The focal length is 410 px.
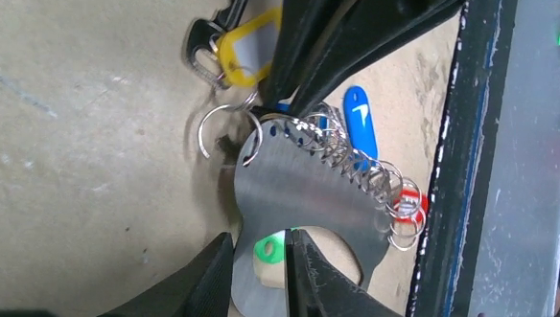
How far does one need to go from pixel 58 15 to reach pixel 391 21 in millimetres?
93

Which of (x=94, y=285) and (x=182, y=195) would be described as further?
(x=182, y=195)

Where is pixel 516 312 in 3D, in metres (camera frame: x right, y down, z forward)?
(0.289, 0.189, 0.490)

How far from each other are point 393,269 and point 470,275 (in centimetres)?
13.5

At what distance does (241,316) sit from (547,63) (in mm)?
560

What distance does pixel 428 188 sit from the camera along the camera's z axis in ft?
1.004

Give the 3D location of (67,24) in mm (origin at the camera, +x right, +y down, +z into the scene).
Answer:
(-60, -38, 118)

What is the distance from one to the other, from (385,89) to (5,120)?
0.200 m

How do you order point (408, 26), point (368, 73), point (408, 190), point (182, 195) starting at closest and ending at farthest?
1. point (408, 26)
2. point (182, 195)
3. point (368, 73)
4. point (408, 190)

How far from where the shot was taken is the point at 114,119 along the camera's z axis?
0.423ft

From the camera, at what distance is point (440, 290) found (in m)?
0.319

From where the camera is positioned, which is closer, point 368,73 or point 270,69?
point 270,69

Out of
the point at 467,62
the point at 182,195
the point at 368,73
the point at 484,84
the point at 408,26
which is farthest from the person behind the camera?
the point at 484,84

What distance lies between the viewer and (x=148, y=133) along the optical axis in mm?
137

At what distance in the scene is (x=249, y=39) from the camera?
0.543 ft

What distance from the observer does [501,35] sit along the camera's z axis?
0.394 meters

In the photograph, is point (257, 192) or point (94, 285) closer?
point (94, 285)

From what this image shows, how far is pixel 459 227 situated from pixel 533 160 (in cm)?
25.5

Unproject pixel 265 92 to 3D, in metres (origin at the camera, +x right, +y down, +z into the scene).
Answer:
(-0.006, -0.027, 0.168)

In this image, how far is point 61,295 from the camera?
119 millimetres

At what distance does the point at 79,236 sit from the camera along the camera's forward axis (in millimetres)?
122

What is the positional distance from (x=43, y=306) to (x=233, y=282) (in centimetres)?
6.9

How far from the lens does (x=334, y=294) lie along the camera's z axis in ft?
0.294
